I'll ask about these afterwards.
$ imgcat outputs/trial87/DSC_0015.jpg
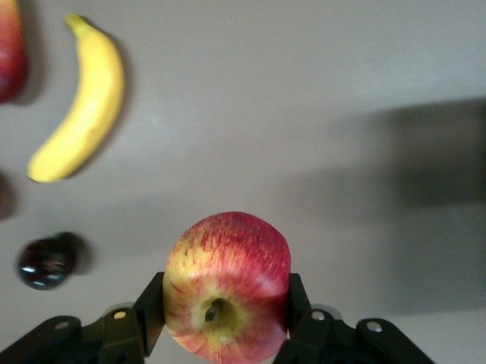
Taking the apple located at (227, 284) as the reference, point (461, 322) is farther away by 10 inches.
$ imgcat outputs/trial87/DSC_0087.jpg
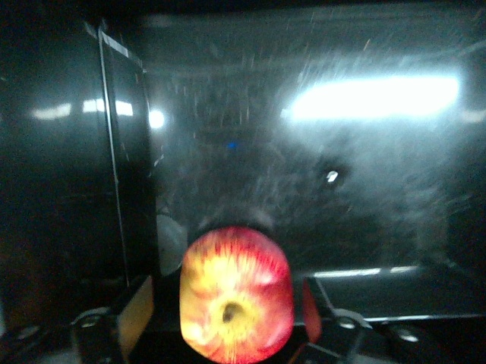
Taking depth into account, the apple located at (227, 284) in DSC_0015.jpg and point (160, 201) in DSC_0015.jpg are 10 inches apart.
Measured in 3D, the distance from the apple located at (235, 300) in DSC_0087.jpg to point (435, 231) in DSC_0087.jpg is 6 inches.
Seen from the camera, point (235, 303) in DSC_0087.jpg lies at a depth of 6 inches.
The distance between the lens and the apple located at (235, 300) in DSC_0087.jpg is 6 inches.
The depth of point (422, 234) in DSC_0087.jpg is 8 inches.
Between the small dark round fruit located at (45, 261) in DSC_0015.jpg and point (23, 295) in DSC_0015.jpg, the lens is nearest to the small dark round fruit located at (45, 261) in DSC_0015.jpg.
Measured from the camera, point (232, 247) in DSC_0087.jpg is 6 inches away.
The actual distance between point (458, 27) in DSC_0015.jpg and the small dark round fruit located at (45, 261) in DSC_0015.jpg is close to 20 inches.
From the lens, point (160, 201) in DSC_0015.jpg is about 14 inches away.
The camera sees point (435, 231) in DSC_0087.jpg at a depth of 8 inches.
